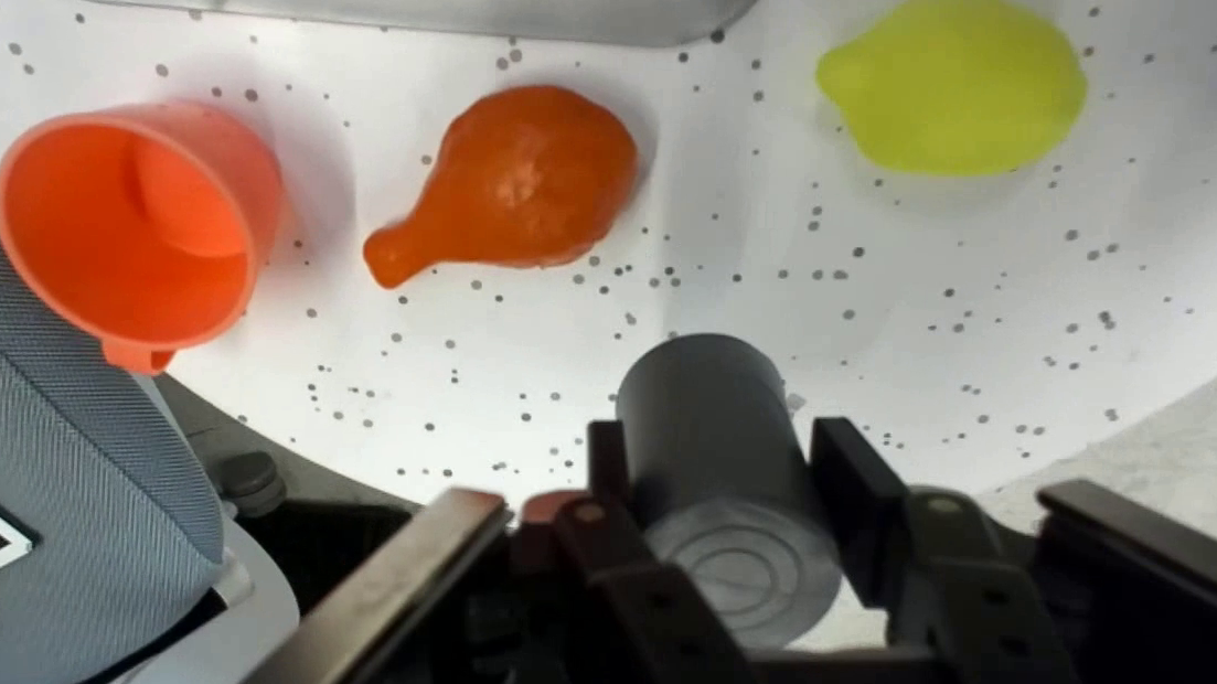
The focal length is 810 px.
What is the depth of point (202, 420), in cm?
93.5
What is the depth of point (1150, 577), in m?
0.11
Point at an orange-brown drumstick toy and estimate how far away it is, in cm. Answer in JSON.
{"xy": [527, 185], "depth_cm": 18.9}
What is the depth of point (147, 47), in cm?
20.1
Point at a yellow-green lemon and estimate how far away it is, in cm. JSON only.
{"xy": [963, 88], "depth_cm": 17.2}
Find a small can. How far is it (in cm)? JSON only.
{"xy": [707, 424], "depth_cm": 16.2}
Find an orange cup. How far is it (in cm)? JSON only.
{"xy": [138, 220], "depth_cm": 22.0}
